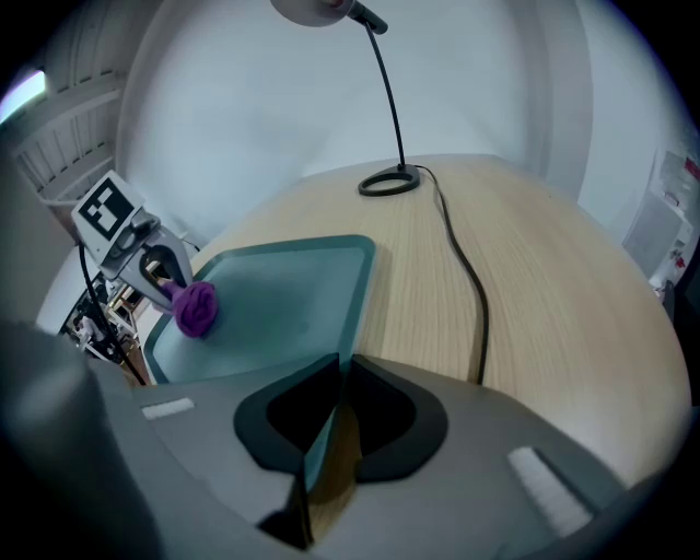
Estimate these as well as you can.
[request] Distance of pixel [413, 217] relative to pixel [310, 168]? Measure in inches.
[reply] 30.0 inches
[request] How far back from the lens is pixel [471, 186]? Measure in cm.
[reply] 26.1 centimeters
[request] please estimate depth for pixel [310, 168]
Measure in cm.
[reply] 74.2 centimeters
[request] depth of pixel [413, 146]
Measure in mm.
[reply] 555 millimeters
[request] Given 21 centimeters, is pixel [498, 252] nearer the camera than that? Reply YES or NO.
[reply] YES
